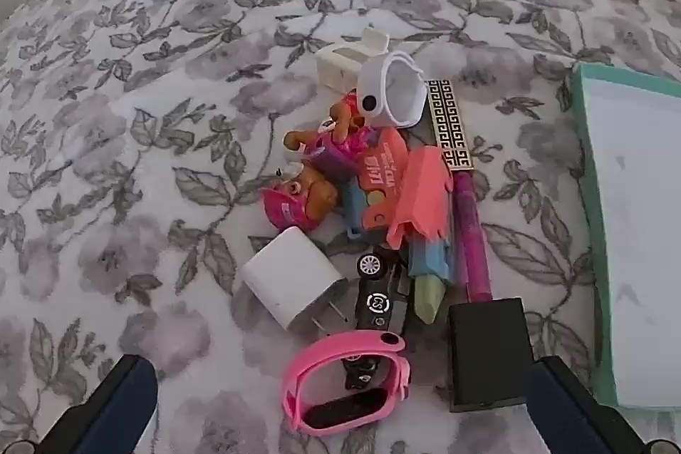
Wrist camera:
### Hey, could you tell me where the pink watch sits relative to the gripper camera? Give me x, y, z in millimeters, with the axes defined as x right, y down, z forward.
(16, 85, 206)

